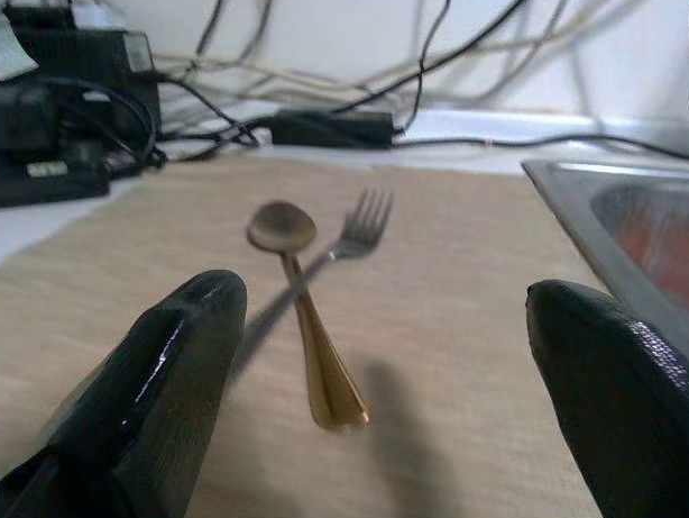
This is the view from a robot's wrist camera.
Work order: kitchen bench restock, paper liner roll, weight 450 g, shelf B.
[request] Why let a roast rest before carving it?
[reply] Resting lets the juices settle so less runs out when you cut it.
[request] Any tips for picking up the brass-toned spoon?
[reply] Grip it by the handle near the flared end and lift slowly, since it's crossed with another utensil.
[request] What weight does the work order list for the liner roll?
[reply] 450 g
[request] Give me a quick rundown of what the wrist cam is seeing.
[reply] A brass-toned spoon and a silver fork lie crossed on a tan surface between two dark gripper fingers. Black electronics and a tangle of cables sit along the back and left. Part of a metal sink shows on the right.
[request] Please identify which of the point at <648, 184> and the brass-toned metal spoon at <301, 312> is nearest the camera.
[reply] the brass-toned metal spoon at <301, 312>
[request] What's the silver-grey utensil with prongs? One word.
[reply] Fork
